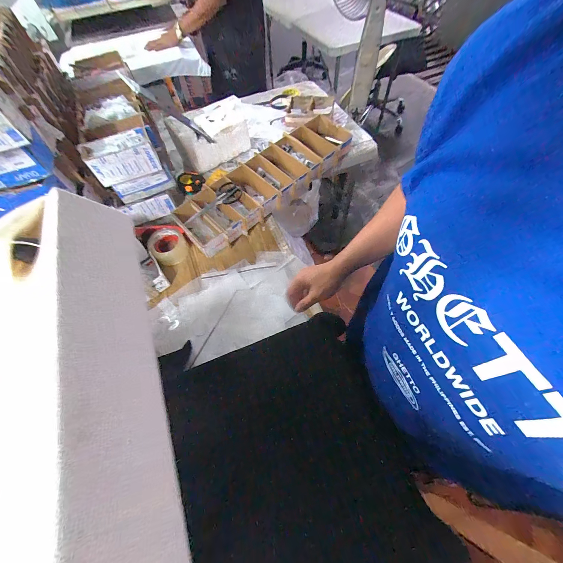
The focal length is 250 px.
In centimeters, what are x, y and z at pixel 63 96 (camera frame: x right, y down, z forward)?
(-62.4, -53.0, 72.3)

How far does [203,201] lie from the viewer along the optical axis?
30.33 inches

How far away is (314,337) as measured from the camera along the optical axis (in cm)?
52.5

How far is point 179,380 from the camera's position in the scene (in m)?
0.448

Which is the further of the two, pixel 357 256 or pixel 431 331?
pixel 357 256

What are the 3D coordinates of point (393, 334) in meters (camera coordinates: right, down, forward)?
(0.137, 0.065, 0.310)

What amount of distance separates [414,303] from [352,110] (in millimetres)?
1201

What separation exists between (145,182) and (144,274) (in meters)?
0.258

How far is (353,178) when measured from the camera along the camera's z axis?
1.139 meters

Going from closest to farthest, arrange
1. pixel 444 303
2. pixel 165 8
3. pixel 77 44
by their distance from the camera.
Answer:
pixel 444 303, pixel 77 44, pixel 165 8

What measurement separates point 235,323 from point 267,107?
3.359 ft

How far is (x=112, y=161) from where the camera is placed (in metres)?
0.613

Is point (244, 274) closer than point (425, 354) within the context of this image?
No

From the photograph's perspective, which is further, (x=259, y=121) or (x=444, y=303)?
(x=259, y=121)

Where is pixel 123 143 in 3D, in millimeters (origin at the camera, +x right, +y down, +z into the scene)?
(-406, -353, 647)

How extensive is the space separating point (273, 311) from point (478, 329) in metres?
0.505

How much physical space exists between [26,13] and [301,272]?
210.4cm

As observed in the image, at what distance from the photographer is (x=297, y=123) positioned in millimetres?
1019

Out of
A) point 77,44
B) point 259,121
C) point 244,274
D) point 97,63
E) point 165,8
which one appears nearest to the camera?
point 244,274

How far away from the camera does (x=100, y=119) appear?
2.138 feet

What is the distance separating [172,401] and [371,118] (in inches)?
101.04

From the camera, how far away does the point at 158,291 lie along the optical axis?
0.694 metres

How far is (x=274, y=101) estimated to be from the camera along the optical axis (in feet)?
3.778
